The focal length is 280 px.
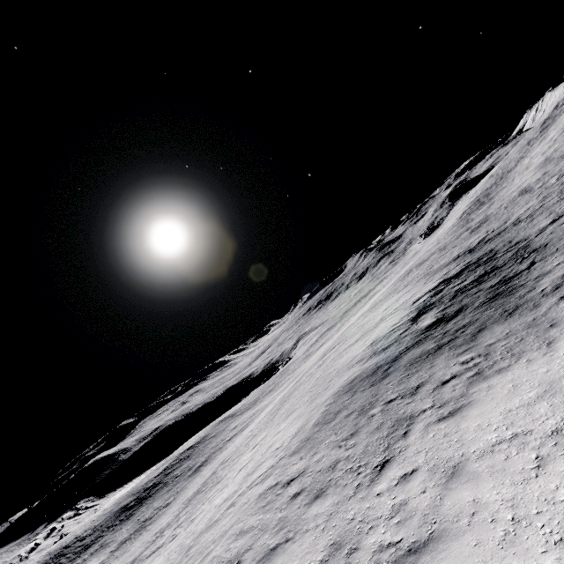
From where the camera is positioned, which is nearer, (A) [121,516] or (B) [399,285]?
(B) [399,285]

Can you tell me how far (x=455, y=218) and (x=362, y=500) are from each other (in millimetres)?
86631

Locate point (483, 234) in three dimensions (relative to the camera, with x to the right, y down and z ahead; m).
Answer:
(23.90, -5.60, 33.47)

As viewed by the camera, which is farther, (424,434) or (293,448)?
(293,448)

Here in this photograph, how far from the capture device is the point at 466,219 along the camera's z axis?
191ft

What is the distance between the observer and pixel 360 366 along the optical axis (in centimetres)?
1730

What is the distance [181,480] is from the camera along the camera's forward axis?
1756 inches

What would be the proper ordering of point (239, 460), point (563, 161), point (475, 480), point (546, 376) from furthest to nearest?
point (563, 161) > point (239, 460) > point (546, 376) > point (475, 480)

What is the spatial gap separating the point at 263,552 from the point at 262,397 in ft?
188

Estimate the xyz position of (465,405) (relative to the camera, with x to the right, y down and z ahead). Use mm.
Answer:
(5011, 3377, 7691)

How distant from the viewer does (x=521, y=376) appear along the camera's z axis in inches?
291

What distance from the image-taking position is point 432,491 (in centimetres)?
553

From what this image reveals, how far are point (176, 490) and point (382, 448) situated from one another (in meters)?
46.6

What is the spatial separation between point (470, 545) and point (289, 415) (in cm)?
1746

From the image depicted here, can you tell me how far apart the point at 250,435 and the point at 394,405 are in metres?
24.1

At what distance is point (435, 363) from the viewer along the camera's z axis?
37.9 ft

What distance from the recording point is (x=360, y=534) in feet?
18.5

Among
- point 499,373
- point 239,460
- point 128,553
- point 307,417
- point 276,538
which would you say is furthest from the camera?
point 128,553

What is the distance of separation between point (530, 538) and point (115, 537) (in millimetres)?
58132

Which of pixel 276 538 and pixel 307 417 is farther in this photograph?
pixel 307 417

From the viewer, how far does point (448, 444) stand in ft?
21.5

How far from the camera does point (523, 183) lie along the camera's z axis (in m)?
47.1

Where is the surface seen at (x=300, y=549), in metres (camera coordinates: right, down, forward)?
(0.41, 6.03, 6.36)
